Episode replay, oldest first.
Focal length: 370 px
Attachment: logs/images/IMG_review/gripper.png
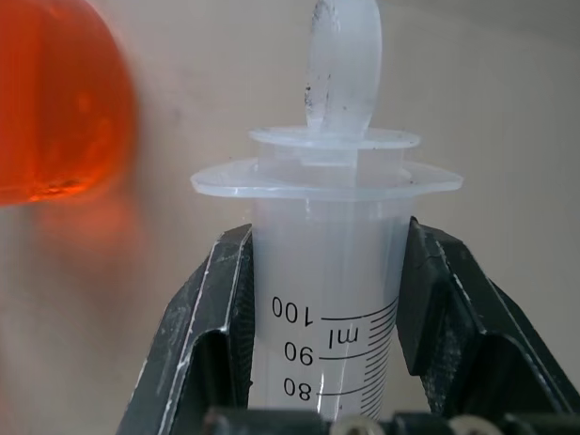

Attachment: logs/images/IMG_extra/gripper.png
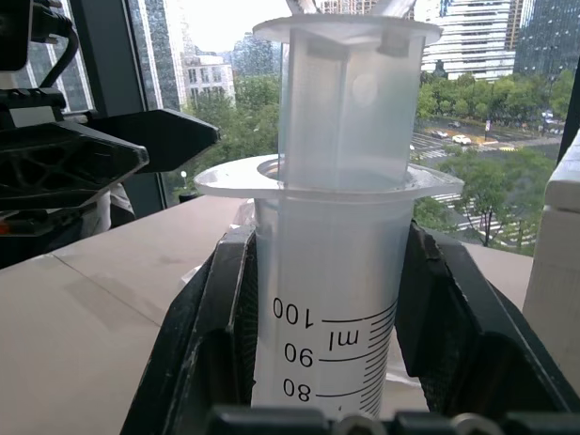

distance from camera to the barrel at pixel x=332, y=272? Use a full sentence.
The distance from the camera to the barrel at pixel x=332, y=272 is 7.9 centimetres.
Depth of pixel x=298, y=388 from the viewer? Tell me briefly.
Pixel x=298, y=388 appears at a camera distance of 8.9 centimetres.
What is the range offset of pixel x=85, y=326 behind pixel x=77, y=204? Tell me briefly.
Relative to pixel x=77, y=204, pixel x=85, y=326 is further back by 28.0 centimetres.
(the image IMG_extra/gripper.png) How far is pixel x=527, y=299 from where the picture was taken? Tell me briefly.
The z-distance from the camera to pixel x=527, y=299 is 25.2 centimetres.
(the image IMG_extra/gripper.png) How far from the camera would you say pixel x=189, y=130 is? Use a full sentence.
From where the picture was taken, pixel x=189, y=130 is about 17.2 centimetres away.
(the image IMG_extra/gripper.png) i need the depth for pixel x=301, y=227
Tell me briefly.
Judging by eye, pixel x=301, y=227 is 7.7 centimetres from the camera.
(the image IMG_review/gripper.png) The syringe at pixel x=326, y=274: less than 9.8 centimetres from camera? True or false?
True.
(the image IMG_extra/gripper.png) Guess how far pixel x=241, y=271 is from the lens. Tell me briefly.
Looking through the camera, pixel x=241, y=271 is about 7.4 centimetres away.
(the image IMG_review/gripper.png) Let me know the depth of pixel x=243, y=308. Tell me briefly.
Looking through the camera, pixel x=243, y=308 is about 7.1 centimetres away.
